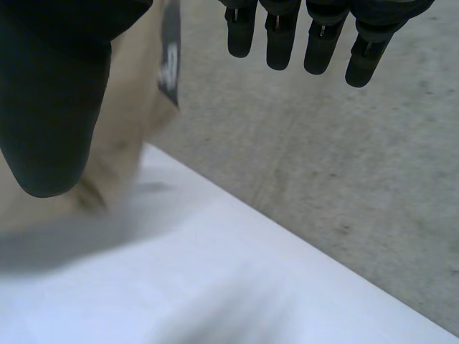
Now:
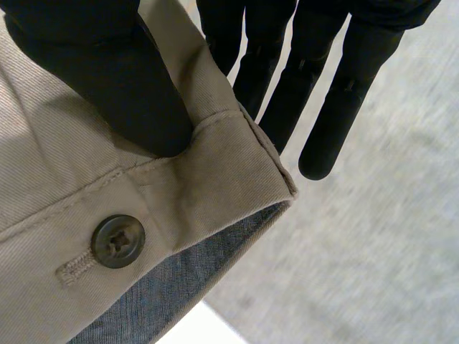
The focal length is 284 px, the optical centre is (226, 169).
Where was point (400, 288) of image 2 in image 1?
out of view
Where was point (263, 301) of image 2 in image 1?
[362, 226]
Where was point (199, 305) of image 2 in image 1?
[295, 239]
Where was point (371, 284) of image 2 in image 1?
out of view
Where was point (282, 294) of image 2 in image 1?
[382, 216]
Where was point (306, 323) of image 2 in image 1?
[414, 241]
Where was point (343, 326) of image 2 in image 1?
out of view
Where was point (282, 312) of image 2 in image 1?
[385, 234]
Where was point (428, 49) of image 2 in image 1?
out of view
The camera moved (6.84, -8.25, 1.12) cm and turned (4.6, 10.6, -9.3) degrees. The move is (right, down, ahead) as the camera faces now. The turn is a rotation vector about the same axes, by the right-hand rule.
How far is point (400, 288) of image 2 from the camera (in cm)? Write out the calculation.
Match in image 1: out of view, so can't triangulate
Depth by eye ≈ 53.2 cm
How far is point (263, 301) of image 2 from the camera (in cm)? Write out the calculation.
Match in image 1: (362, 226)
Lens distortion: small
With the camera's turn undone = (362, 226) rotated by (-4.6, -10.6, 9.3) degrees = (292, 262)
Shift in y = 262 - 301 = -39 px
Pixels from centre = 262 - 169 = 93 px
Depth = (focal length * move down - pixels from centre * move ahead) / shift = (284 * (-8.25) - 93 * 1.12) / (-39) = (-2343 - 104.16) / (-39) = -2447.16 / (-39) = 62.7 cm
